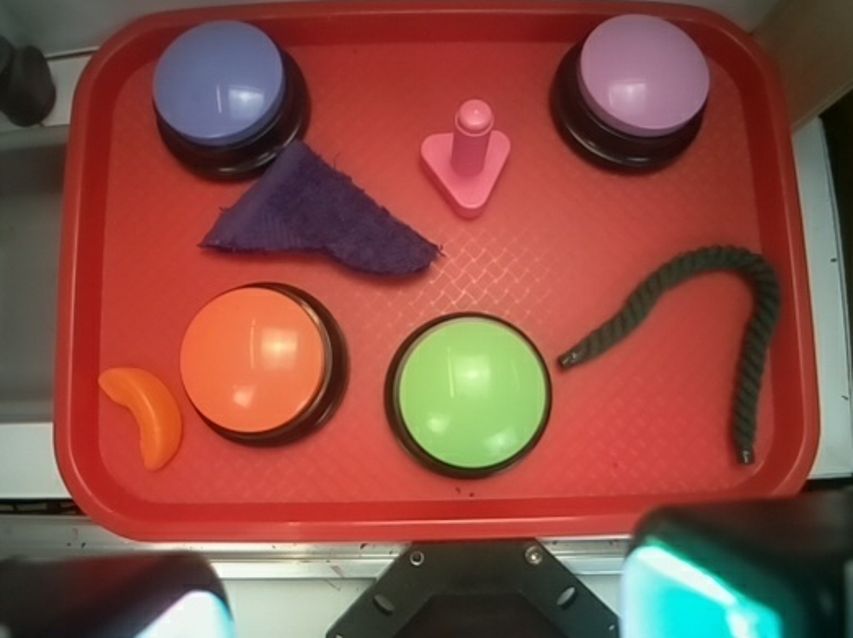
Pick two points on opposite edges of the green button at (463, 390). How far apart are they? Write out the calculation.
Actual size ≈ 8.4 cm
Edges: (410, 337), (526, 453)
Size in the image = √((526 − 410)² + (453 − 337)²) = 164 px
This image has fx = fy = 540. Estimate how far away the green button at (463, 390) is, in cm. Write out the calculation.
Distance from the camera = focal length × actual size / size in the image = 540 × 8.4 / 164 = 27.7 cm
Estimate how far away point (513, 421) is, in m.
0.273
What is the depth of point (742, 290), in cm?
30.6
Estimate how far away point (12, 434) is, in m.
0.314
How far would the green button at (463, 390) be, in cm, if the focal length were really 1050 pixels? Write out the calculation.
Distance from the camera = focal length × actual size / size in the image = 1050 × 8.4 / 164 = 53.8 cm
